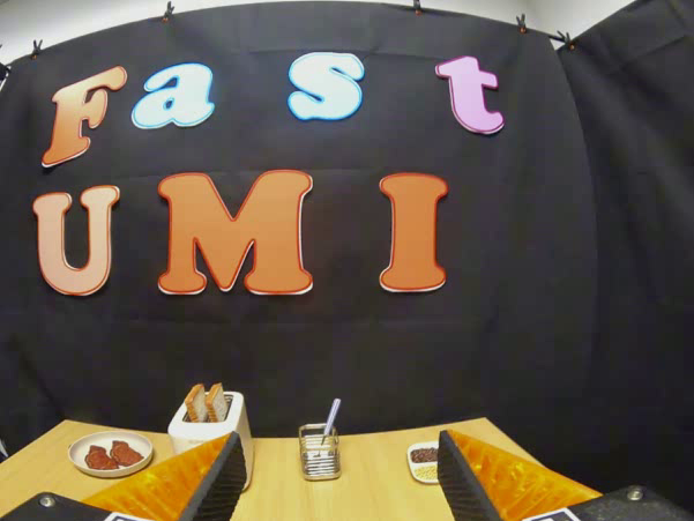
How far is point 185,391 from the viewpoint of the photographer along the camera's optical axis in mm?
775

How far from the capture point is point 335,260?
803mm

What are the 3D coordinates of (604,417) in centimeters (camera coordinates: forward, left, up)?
(77.2, -71.0, -47.7)

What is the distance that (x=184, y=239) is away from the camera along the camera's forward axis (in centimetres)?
78.0

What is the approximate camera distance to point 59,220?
775 millimetres

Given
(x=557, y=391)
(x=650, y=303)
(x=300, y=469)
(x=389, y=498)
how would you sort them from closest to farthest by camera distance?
(x=389, y=498)
(x=300, y=469)
(x=650, y=303)
(x=557, y=391)

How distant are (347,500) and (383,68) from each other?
3.649 feet

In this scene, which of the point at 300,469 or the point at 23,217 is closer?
the point at 300,469

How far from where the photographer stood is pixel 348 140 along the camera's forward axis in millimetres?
842

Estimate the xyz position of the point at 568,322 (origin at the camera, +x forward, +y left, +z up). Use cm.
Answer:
(84.5, -57.2, -17.5)

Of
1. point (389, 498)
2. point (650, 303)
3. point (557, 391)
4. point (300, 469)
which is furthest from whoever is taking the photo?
point (557, 391)

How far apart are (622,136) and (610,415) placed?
882 millimetres

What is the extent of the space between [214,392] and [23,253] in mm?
740

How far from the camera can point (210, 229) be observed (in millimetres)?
783

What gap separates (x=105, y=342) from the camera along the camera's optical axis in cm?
77.2

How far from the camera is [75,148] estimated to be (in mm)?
795

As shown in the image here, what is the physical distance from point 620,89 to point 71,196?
1566mm

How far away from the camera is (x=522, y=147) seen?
0.90 metres

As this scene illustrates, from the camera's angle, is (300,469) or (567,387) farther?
(567,387)

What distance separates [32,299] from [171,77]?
2.576 feet

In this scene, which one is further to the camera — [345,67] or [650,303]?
[345,67]

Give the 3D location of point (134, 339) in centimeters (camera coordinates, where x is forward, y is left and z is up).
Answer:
(77.4, 50.1, -20.5)

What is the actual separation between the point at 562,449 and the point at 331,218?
962 millimetres
